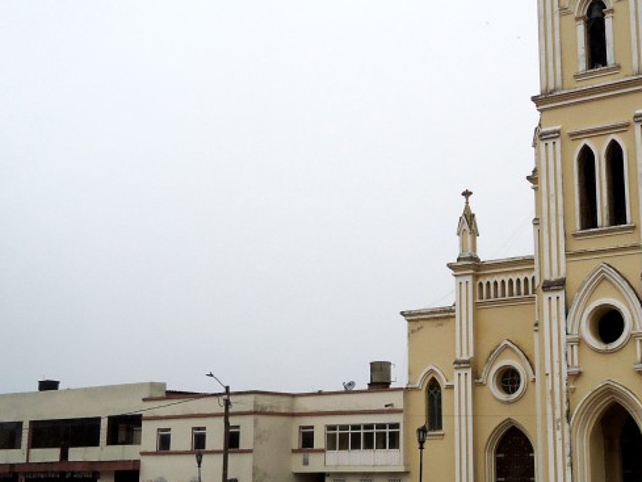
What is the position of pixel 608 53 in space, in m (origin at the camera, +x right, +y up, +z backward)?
(10.43, 6.84, -34.16)

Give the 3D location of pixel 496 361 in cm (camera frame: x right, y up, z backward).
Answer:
(686, -472, -3704)

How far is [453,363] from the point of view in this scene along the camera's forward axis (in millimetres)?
38335

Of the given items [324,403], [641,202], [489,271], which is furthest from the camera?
[324,403]

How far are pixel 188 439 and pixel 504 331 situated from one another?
62.5 ft

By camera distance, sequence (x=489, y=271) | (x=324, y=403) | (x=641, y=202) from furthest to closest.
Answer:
1. (x=324, y=403)
2. (x=489, y=271)
3. (x=641, y=202)

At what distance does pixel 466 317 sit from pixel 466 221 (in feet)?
12.9

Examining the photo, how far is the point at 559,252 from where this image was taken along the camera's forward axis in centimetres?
3359

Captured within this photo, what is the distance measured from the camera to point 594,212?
3413 cm

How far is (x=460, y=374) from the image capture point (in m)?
37.6

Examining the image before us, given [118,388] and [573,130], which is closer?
[573,130]

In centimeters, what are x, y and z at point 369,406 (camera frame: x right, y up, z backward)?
(228, -766, -4455)

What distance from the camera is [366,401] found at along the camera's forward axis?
1762 inches

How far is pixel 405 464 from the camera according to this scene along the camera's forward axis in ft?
138

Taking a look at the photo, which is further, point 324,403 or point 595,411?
point 324,403

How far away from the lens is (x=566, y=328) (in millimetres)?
32782

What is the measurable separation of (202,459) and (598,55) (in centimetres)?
2636

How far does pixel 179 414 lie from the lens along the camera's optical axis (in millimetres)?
49613

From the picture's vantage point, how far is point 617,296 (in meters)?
32.1

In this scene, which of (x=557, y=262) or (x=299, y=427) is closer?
(x=557, y=262)

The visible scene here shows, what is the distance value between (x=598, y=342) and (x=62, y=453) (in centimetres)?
3488

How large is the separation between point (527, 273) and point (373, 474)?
12666 mm

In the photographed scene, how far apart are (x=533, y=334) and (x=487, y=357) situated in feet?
6.93
